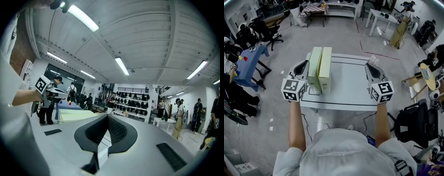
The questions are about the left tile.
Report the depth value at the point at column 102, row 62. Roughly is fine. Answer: 8 ft.
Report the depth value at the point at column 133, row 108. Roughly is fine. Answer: 9 ft.
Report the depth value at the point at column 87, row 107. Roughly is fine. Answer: 8 ft.
